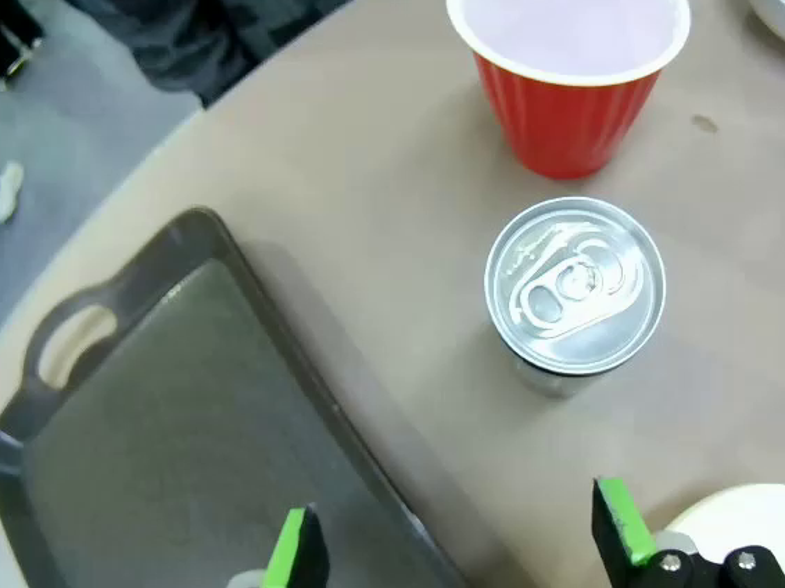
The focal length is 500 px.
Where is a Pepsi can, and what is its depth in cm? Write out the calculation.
Position in the image: (576, 293)
Edges: (530, 207), (619, 365)
Size in pixels = sqrt((619 - 530)**2 + (365 - 207)**2) = 181 px
Physical size ~ 5.0 cm
Distance = focal length * physical size / size in pixels = 500 * 5.0 / 181 = 13.8 cm
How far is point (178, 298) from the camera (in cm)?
27.9
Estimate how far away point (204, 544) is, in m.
0.243
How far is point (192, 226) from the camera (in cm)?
26.4
